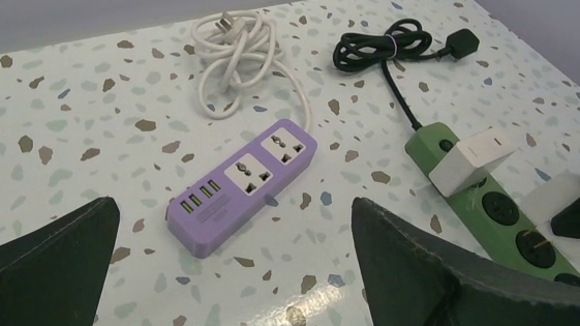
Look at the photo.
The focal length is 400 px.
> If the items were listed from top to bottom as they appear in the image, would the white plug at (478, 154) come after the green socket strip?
No
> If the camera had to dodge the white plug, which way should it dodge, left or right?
Left
